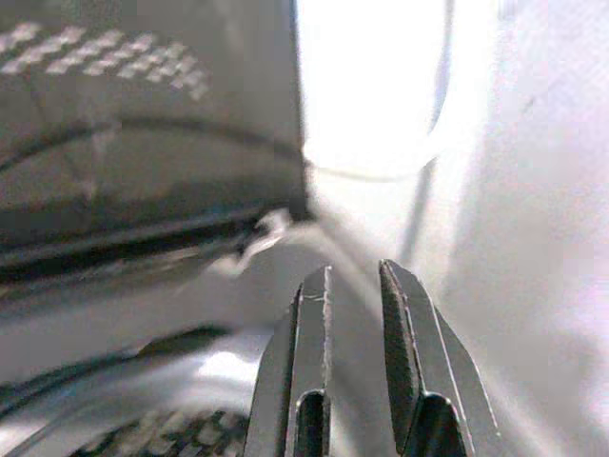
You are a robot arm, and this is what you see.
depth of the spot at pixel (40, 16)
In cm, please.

~23.9 centimetres.

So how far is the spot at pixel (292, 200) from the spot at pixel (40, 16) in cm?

~21.8 centimetres.

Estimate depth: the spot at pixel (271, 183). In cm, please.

~34.6 centimetres.

